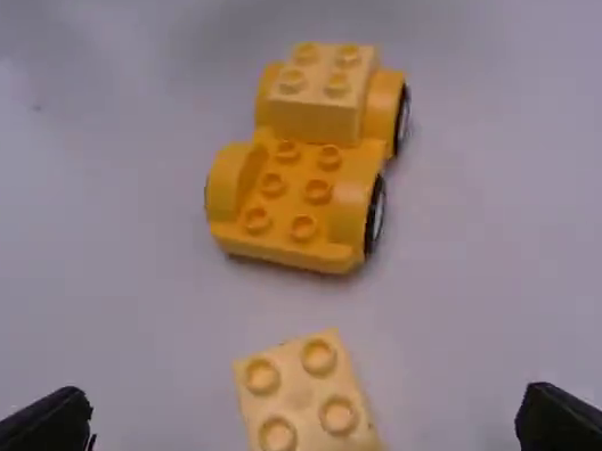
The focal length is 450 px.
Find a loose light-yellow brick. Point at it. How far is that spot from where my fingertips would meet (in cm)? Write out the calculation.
Where the fingertips would meet: pixel (306, 410), depth ≈ 9.5 cm
Loose light-yellow brick: pixel (308, 413), depth ≈ 11.4 cm
Ahead = object depth − fingertip depth = 11.4 − 9.5 = 1.9 cm
Right of the fingertips ≈ 0.1 cm
Down from the fingertips ≈ 0.8 cm
Distance = √(ahead² + right² + down²) = √(1.9² + 0.1² + 0.8²) = 2.1 cm
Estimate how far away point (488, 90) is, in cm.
20.2
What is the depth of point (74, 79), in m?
0.25
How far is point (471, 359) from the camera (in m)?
0.14
